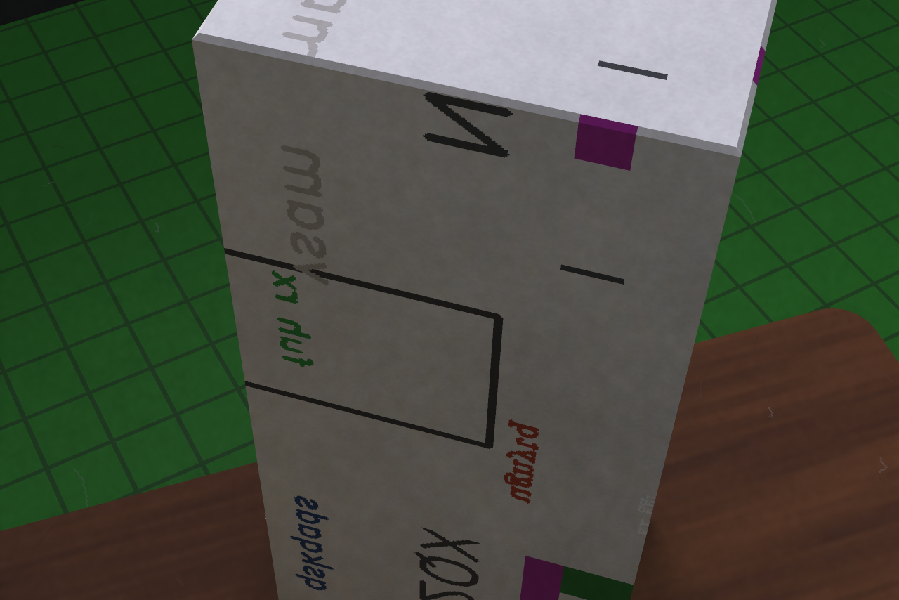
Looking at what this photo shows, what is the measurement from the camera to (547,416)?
0.226 metres

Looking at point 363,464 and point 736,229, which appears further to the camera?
point 736,229

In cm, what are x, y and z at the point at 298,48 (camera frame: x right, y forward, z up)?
(-2.0, 18.5, 3.4)

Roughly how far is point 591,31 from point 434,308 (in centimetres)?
5.1

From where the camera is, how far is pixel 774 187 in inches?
18.29

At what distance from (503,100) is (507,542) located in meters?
0.108

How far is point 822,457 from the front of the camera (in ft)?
1.284

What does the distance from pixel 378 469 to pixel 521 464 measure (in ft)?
0.098

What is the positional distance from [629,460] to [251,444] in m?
0.186

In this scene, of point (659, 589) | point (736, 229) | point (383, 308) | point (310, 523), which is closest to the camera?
point (383, 308)

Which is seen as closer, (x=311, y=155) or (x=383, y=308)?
(x=311, y=155)

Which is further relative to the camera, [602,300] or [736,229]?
[736,229]

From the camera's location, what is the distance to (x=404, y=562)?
0.277 metres

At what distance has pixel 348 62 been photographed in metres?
0.183

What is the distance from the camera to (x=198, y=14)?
0.519 metres

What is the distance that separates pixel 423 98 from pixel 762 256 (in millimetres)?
282

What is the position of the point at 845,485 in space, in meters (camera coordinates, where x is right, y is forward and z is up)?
(0.112, 0.385, -0.052)

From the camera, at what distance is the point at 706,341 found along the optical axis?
16.46 inches

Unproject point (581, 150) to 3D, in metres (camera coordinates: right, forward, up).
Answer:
(0.017, 0.181, 0.020)

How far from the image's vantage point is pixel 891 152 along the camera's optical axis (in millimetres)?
477

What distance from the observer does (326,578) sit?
0.959 feet

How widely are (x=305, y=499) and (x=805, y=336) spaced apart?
20.5 cm

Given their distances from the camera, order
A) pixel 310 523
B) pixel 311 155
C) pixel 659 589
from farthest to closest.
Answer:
1. pixel 659 589
2. pixel 310 523
3. pixel 311 155
